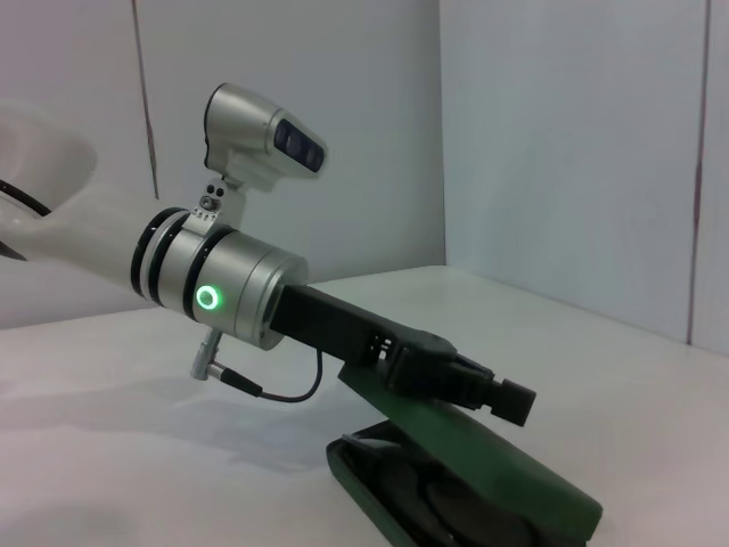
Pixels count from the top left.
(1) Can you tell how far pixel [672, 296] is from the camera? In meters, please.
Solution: 0.652 m.
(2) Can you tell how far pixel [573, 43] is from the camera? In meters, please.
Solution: 0.716 m.
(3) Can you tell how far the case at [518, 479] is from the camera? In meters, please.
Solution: 0.342 m.
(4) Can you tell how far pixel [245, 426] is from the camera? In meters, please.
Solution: 0.531 m.
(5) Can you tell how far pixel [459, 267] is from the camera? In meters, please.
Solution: 0.986 m.
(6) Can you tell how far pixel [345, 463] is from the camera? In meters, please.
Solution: 0.446 m.
